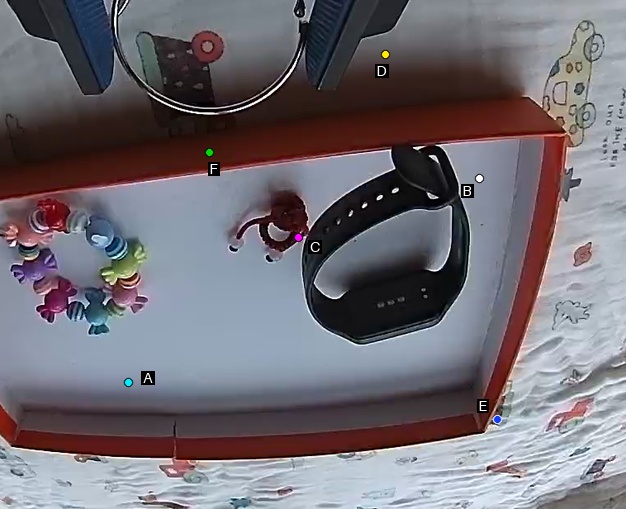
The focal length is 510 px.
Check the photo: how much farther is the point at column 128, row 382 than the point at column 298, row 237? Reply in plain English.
The point at column 128, row 382 is more remote from the camera than the point at column 298, row 237 by 3.0 inches.

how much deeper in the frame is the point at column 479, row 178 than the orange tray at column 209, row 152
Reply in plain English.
The point at column 479, row 178 is farther from the camera than the orange tray at column 209, row 152 by 1.5 inches.

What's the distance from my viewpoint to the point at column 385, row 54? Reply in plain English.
The estimated depth of the point at column 385, row 54 from the camera is 6.4 inches.

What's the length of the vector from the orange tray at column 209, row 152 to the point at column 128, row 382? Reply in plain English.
The direct distance between the orange tray at column 209, row 152 and the point at column 128, row 382 works out to 6.8 inches.

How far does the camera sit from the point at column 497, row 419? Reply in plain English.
The point at column 497, row 419 sits 12.4 inches from the camera.

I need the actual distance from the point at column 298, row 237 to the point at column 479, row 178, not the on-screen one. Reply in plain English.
The 3D distance between the point at column 298, row 237 and the point at column 479, row 178 comes to 3.1 inches.

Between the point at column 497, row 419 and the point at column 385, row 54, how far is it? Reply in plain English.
distance from the point at column 385, row 54 to the point at column 497, row 419 is roughly 10.0 inches

